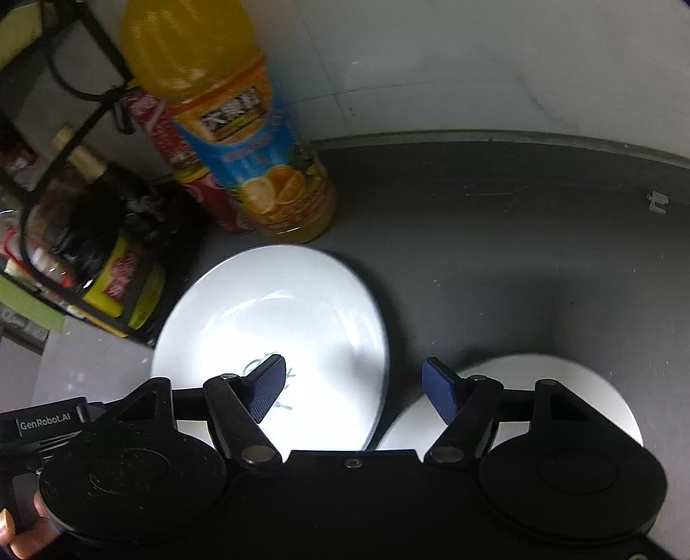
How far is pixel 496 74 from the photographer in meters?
0.171

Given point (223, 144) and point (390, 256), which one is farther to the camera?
point (390, 256)

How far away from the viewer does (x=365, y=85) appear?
0.682 ft

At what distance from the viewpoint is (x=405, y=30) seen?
15.9 cm

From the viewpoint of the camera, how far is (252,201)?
0.721ft

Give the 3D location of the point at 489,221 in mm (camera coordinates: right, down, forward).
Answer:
(106, -51, 232)

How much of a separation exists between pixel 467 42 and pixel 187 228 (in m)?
0.313

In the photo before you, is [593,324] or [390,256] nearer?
[593,324]

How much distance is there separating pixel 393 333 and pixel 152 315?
22.2 centimetres

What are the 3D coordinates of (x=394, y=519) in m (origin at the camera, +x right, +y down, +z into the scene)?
(0.006, 0.037, 0.041)

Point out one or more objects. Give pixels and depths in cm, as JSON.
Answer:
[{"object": "orange juice bottle", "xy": [242, 142], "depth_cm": 17.5}, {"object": "plain white dish", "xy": [582, 386], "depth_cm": 13.9}]

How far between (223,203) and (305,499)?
0.270m

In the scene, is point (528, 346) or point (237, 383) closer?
point (237, 383)

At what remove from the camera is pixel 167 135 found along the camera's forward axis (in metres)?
0.203

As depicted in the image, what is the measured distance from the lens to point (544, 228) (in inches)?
8.47

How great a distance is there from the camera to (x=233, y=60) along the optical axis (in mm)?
137

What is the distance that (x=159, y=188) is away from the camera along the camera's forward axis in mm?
289

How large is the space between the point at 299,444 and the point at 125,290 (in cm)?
19.8
